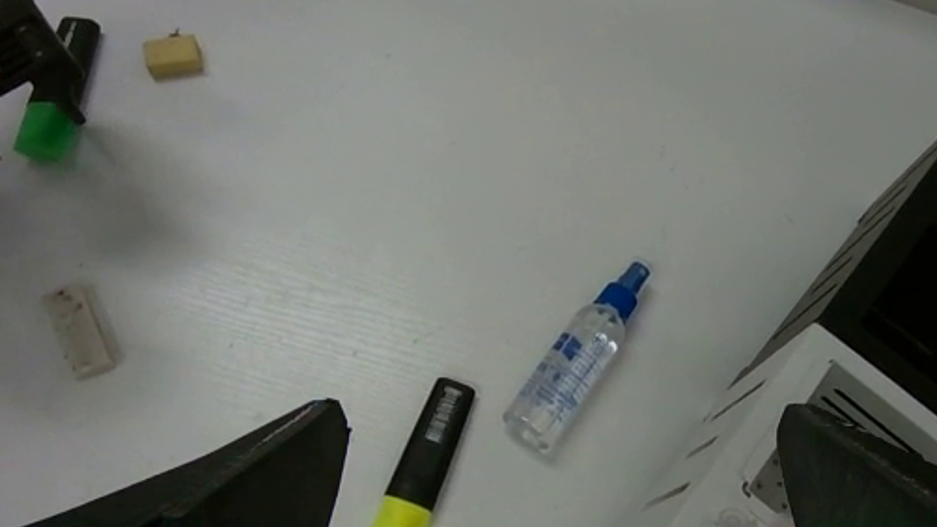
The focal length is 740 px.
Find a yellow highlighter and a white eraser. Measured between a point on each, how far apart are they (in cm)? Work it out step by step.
Yellow highlighter: at (404, 514), depth: about 38.5 cm
White eraser: at (84, 341), depth: about 40.0 cm
Gap across the image: about 20.1 cm
Depth gap = 40.0 - 38.5 = 1.5 cm
Straight-line distance = sqrt(gap across the image^2 + depth gap^2) = sqrt(20.1^2 + 1.5^2) = 20.2 cm
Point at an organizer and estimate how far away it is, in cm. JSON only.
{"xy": [727, 466], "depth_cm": 29.9}
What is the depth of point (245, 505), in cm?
10.6
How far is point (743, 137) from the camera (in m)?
0.53
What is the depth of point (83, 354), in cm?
39.7
